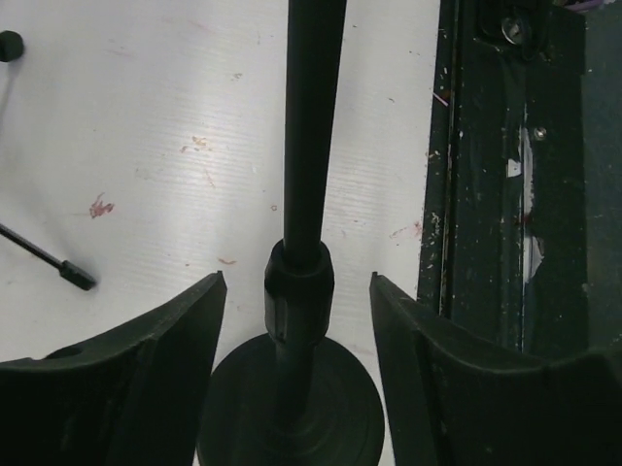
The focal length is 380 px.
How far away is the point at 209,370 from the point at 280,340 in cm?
3.7

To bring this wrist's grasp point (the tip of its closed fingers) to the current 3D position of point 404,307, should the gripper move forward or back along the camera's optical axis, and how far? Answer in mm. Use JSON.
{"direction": "back", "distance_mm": 41}

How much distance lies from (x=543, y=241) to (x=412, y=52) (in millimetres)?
196

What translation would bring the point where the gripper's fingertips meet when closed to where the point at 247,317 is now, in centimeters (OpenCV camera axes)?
(-3.9, 3.7, 11.4)

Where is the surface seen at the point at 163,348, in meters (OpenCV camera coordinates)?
(-0.036, 0.026, 0.090)

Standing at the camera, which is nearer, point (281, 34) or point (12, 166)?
point (12, 166)

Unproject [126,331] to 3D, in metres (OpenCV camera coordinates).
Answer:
(-0.045, 0.022, 0.090)

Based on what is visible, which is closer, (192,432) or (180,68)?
(192,432)

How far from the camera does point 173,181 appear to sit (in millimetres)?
269

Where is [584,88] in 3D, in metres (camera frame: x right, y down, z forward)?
(0.255, -0.140, 0.354)

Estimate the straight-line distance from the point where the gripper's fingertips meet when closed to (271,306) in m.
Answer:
0.01

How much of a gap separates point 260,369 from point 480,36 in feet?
1.11

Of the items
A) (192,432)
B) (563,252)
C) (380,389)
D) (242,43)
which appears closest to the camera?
(192,432)

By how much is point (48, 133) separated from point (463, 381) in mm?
300

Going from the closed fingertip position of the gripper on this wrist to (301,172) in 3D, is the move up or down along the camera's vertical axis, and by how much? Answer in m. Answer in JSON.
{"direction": "up", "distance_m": 0.038}

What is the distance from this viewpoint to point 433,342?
0.08m

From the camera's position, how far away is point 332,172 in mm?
293

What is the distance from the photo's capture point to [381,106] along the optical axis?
1.022 ft

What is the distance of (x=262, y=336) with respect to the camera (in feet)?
0.83

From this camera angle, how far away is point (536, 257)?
12.34 inches

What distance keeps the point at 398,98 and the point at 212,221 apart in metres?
0.18

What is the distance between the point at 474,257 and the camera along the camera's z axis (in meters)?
0.31

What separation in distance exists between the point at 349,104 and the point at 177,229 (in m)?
0.17

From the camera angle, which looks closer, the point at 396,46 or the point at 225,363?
the point at 225,363

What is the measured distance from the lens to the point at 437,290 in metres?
0.30

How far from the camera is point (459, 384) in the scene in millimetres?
64

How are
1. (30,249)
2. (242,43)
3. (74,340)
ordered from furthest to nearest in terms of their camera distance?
(242,43)
(74,340)
(30,249)
